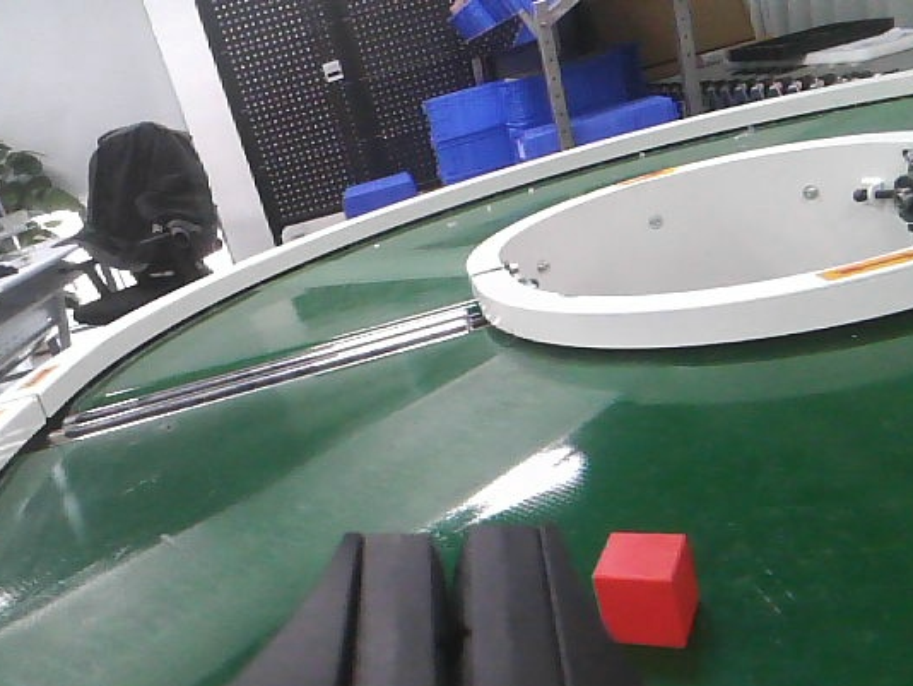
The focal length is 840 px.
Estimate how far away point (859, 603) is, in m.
0.36
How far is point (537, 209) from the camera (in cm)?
144.7
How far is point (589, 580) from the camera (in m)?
0.42
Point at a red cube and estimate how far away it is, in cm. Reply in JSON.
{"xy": [648, 587], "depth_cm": 35.2}
